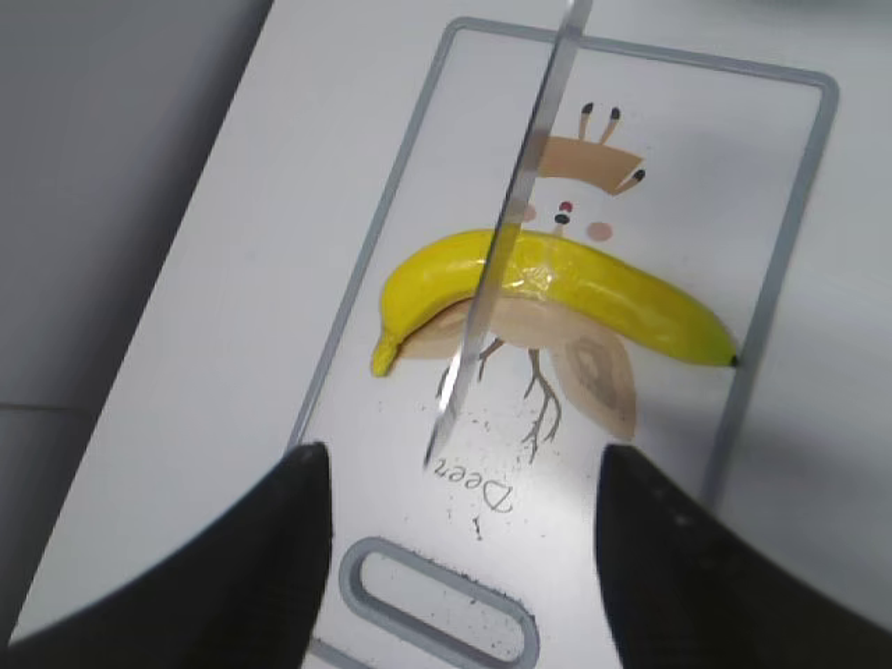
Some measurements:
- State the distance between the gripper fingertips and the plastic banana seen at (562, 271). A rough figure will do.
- 0.24 m
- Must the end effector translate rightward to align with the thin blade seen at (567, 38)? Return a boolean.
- true
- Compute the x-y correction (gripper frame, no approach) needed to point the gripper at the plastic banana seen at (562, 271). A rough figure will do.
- 0.05 m right, 0.03 m down
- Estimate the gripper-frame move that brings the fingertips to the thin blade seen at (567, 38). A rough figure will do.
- 0.06 m right, 0.08 m up, 0.32 m forward
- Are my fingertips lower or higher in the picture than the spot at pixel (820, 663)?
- higher
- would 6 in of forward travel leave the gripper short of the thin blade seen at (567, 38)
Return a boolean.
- true
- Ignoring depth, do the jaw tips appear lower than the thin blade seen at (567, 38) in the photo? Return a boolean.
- true
